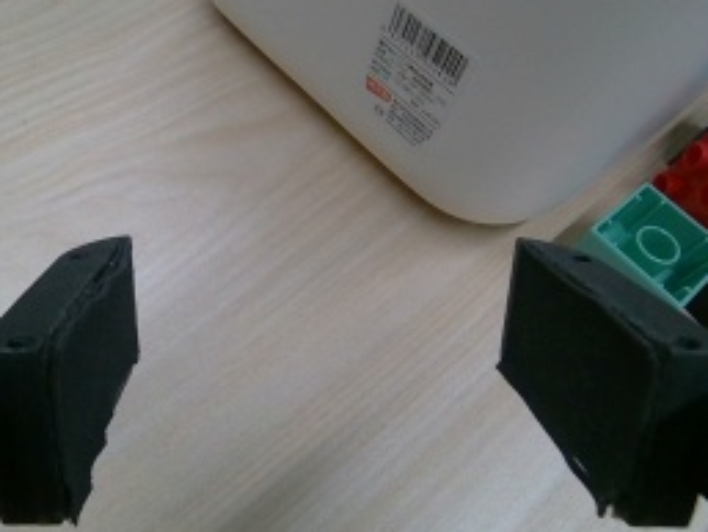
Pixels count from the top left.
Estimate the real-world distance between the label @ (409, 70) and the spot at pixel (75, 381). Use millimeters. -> Best guess: 122 millimeters.
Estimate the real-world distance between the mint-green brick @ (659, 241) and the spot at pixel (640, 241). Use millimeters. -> Best guess: 7 millimeters.
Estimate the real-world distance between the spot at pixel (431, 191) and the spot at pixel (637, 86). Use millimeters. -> Best guess: 61 millimeters.
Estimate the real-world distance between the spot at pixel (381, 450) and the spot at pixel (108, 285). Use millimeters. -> Best guess: 99 millimeters.
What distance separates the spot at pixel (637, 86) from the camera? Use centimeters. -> That's 14.8 centimeters.
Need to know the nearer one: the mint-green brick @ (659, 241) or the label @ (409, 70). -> It's the label.
